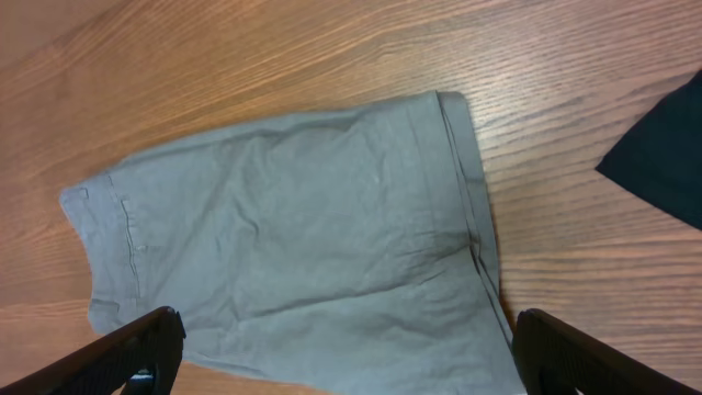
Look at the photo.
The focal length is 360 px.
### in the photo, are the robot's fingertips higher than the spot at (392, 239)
no

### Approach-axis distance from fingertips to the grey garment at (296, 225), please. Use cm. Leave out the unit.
25.2

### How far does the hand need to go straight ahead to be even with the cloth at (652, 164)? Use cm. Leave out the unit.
18.4

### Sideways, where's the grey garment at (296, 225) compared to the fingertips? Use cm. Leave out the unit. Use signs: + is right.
-5.5

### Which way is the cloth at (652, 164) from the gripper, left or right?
right

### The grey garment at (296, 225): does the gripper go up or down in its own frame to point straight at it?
down

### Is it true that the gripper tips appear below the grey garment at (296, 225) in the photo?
yes

